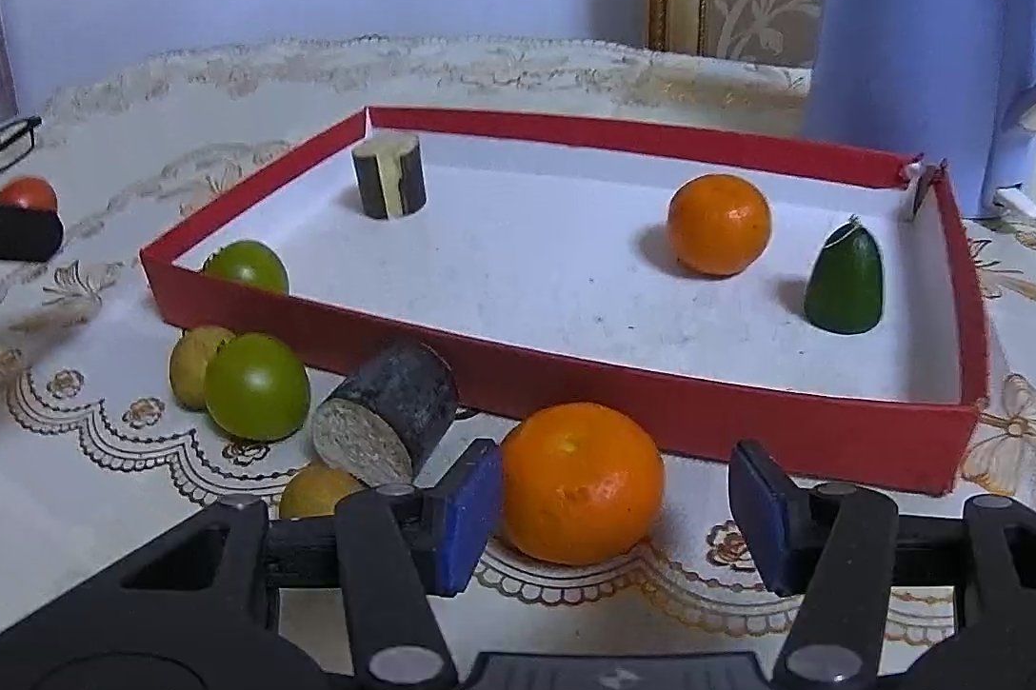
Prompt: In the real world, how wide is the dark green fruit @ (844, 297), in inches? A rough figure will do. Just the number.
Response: 1

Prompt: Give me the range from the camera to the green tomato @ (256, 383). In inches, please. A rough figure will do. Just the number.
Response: 8

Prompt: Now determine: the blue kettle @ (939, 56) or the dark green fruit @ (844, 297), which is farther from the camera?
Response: blue kettle

